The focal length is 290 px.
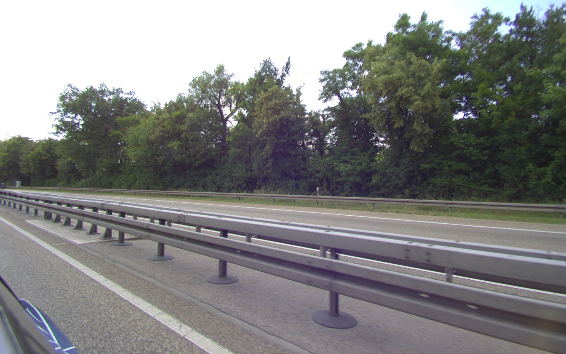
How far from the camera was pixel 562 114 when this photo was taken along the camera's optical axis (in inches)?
509

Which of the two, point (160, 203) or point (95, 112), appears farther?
point (95, 112)

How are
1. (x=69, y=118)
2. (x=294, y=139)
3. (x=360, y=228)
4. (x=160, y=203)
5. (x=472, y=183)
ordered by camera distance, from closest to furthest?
(x=360, y=228) → (x=472, y=183) → (x=294, y=139) → (x=160, y=203) → (x=69, y=118)

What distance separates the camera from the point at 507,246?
27.0 ft

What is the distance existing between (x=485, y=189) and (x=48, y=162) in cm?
8520

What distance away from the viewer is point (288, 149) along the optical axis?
968 inches

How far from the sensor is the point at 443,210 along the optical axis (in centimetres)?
1538

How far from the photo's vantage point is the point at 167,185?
37502 mm

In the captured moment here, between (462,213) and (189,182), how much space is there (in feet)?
91.5

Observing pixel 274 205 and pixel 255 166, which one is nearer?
pixel 274 205

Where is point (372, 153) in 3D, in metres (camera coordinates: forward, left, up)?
(24.19, -7.74, 1.83)

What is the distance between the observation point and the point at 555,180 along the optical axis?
1397cm

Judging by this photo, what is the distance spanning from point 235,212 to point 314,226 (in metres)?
6.85

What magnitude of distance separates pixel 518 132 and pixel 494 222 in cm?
634

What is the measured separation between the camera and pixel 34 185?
77.2m

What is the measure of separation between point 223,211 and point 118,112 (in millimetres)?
42368

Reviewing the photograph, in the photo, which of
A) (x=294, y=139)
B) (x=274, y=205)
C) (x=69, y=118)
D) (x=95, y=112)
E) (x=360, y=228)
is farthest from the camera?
(x=69, y=118)

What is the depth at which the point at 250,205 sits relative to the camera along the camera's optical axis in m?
23.0

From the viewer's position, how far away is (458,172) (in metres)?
18.9

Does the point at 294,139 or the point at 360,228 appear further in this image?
the point at 294,139

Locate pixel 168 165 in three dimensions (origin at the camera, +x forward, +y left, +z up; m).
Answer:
(34.22, 12.83, 1.25)

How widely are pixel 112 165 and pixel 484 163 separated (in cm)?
5045

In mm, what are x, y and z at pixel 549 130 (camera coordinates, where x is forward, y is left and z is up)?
(14515, -13393, 2195)
